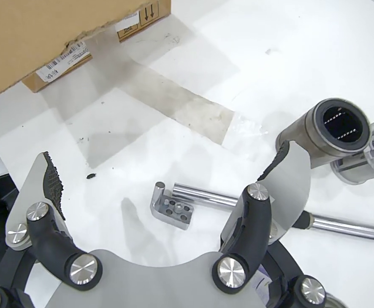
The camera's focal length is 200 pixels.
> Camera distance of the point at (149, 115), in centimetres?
Approximately 24.3 centimetres.
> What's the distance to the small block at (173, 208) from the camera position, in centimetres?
The depth is 20.2 centimetres.
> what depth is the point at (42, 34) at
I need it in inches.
Roughly 4.3 inches.
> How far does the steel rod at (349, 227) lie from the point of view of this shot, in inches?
I'd say 8.1 inches.
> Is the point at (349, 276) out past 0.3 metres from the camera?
no
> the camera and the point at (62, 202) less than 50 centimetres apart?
yes
